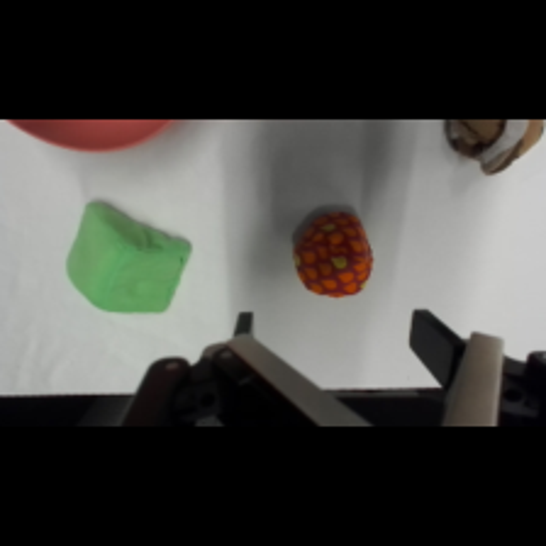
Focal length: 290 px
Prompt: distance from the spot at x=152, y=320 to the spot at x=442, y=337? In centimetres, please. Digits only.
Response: 27.7

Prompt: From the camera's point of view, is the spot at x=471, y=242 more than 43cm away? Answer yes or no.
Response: no

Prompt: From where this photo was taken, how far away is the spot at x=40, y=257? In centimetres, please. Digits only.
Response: 28.5

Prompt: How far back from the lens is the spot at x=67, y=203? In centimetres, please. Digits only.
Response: 26.7

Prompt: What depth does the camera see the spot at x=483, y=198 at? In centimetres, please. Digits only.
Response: 26.6

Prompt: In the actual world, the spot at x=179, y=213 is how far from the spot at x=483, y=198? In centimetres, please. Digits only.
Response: 27.7

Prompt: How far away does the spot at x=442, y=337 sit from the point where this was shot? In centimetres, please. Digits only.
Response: 11.8

